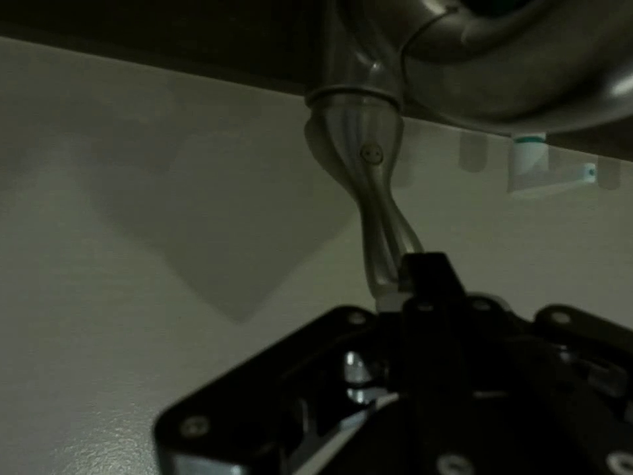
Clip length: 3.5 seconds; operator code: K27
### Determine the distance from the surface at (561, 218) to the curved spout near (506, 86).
13.1in

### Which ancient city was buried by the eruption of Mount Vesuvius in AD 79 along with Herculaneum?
Pompeii

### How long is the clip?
The clip is 3.5 seconds long.

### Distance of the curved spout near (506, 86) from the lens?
The camera is 4.2in from the curved spout near (506, 86).

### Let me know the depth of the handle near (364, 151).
Estimated at 8.7in.

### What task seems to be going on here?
The gripper seems to be reaching for or working the narrow metal piece in front of it.

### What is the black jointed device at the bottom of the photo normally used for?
It is a gripper, used for grasping and moving things.

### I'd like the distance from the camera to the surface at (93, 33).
Maybe 11.7in.

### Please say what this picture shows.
A black gripper is at the end of a tapered metal piece attached to thick, curved metal tubing, above a pale, slightly shiny surface.

